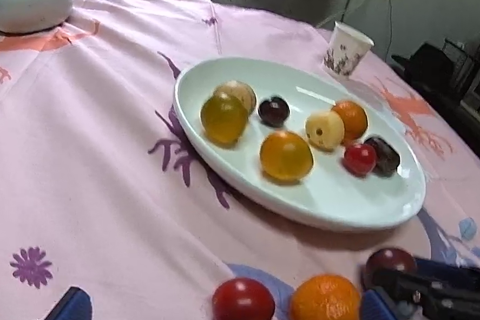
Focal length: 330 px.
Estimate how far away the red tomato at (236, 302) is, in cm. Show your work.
Actual size ≈ 3.3 cm
Edges: (212, 297), (274, 310)
Size in pixels = √((274 − 212)² + (310 − 297)²) = 63 px
Distance = focal length × actual size / size in pixels = 330 × 3.3 / 63 = 17.3 cm
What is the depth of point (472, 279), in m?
0.174
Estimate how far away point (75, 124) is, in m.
0.257
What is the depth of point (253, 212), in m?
0.231
